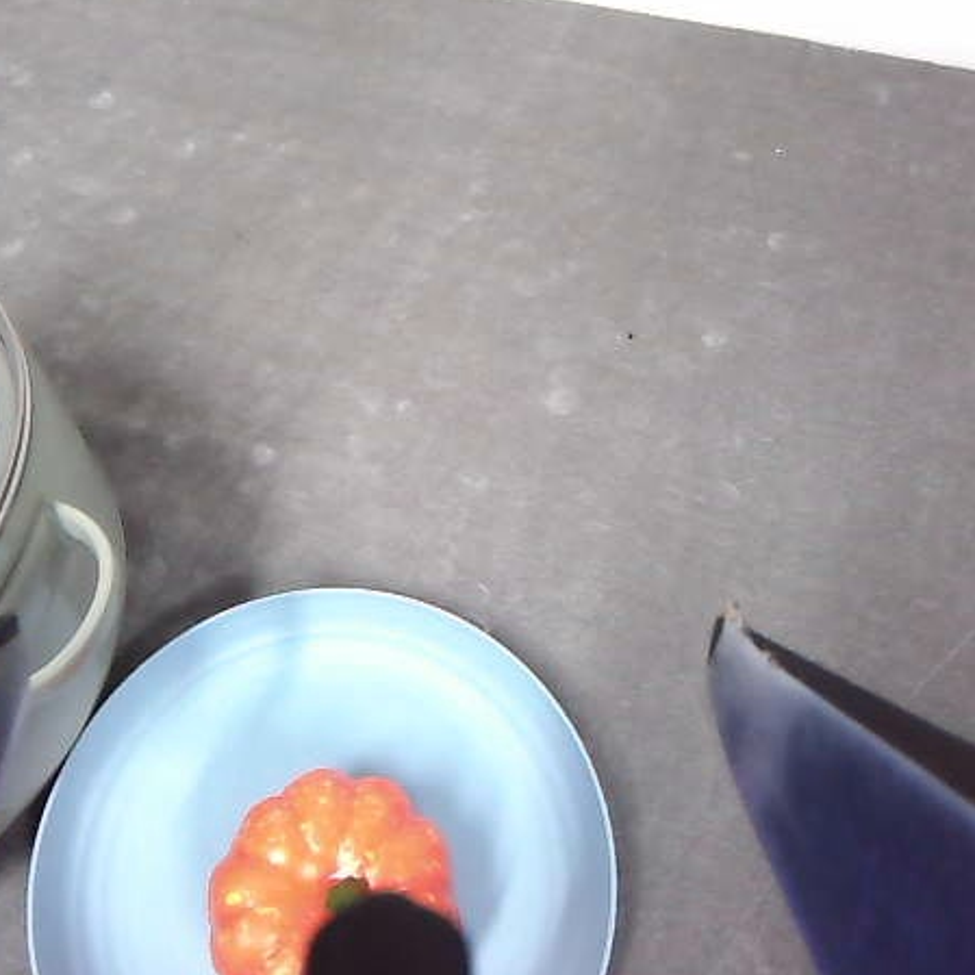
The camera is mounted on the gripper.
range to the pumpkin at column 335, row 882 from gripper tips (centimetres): 19
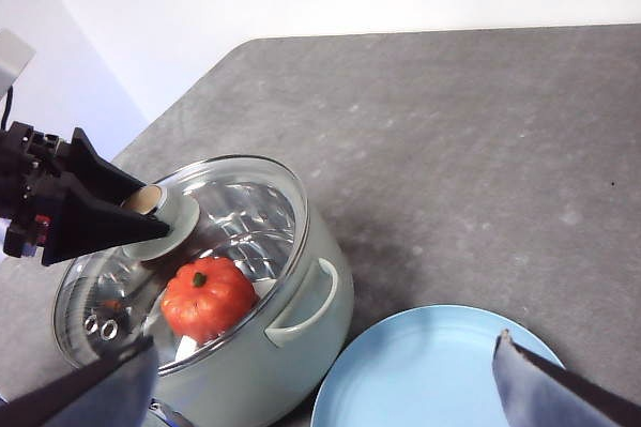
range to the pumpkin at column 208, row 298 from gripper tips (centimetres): 30
